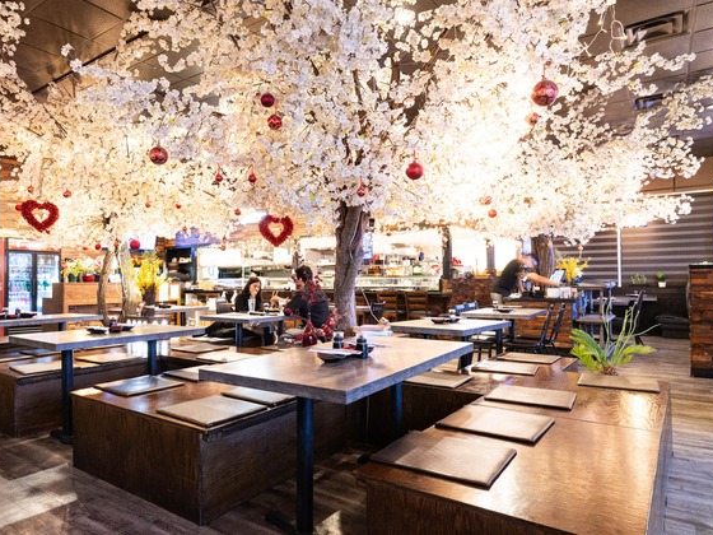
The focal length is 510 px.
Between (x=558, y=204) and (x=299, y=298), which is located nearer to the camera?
(x=299, y=298)

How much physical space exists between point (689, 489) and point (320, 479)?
223 cm

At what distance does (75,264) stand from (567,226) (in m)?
8.80

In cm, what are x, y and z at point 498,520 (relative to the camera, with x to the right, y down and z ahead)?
(44, 80, 166)

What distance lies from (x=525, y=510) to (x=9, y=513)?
260 cm

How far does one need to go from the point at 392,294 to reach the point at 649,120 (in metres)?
5.14

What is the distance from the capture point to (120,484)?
290 cm

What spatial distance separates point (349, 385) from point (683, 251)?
1261 cm

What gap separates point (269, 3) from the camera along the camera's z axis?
3.19 metres

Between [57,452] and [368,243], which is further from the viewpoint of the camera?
[368,243]

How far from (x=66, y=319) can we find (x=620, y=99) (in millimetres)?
8118

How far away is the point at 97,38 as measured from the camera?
5367 mm

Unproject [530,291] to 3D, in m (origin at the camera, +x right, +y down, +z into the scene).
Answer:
(3.00, 0.41, 9.29)

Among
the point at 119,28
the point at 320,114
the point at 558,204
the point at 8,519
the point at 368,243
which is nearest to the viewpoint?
the point at 8,519

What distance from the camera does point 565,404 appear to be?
9.65 feet

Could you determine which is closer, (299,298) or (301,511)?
(301,511)

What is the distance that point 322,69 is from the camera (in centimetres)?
335

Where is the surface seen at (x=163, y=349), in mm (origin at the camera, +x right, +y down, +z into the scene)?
(-2077, 883, 5256)

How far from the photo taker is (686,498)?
3178 millimetres

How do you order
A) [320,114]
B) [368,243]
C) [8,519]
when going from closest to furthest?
[8,519] → [320,114] → [368,243]

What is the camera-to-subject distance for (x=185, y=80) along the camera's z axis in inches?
257

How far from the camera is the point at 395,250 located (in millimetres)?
12155

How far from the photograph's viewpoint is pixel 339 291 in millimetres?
4208
